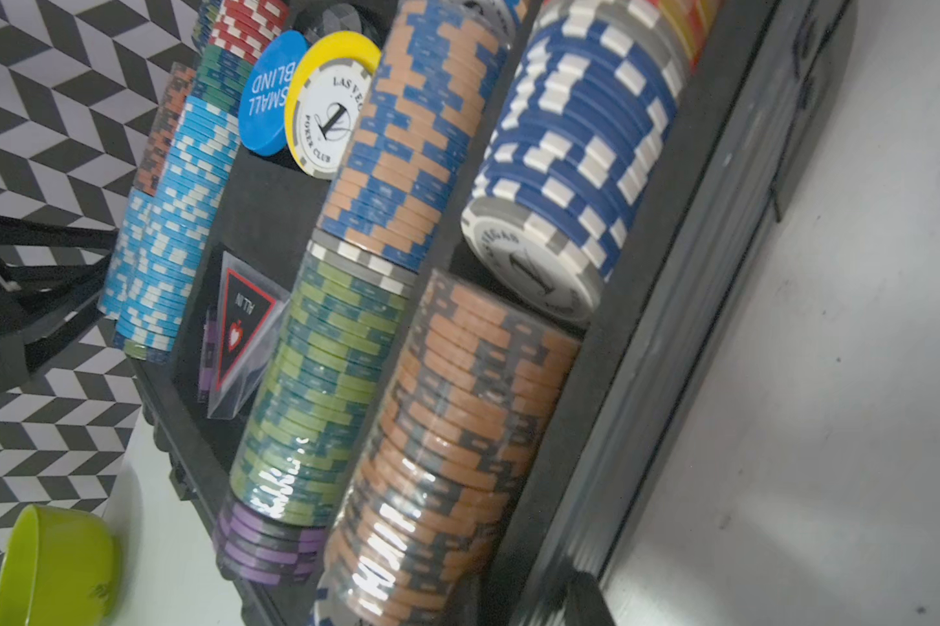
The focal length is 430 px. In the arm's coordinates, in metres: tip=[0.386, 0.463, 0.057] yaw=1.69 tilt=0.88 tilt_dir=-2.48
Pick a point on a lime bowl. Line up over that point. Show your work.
Lime bowl: at (54, 588)
Where the gripper would land: (584, 554)
Gap right in the picture ~ -0.379 m
Gap up in the picture ~ -0.054 m
Picture right, in the arm's axes = (cos(yaw), sin(yaw)) = (cos(1.69), sin(1.69)) = (-0.119, 0.993)
Picture up, in the arm's axes = (-sin(yaw), cos(yaw)) = (-0.993, -0.119)
Move = gap right * picture right + gap up * picture up = -0.379 * (-0.119, 0.993) + (-0.054) * (-0.993, -0.119) = (0.099, -0.370) m
Goal = tip + move = (0.386, 0.463) + (0.099, -0.370) = (0.485, 0.093) m
Distance to move = sqrt(0.099**2 + (-0.370)**2) = 0.383 m
Lined up to begin with (within 0.02 m)? 0.383 >= 0.02, so no
